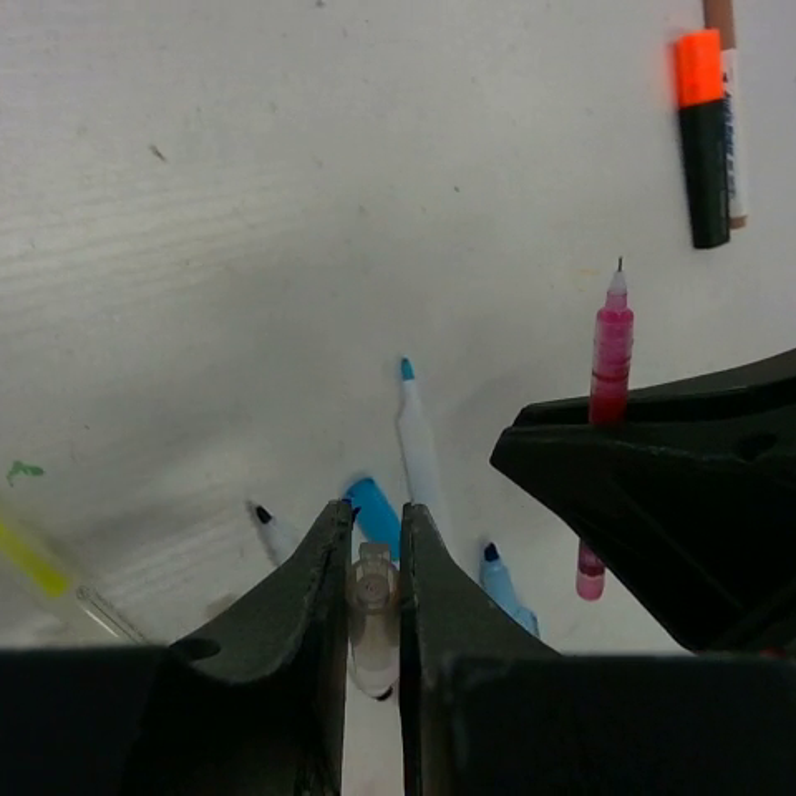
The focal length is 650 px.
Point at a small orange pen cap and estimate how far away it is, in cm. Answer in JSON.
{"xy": [700, 70], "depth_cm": 31.3}
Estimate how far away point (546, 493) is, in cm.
19.4
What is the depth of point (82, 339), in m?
0.163
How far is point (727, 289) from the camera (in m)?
0.371
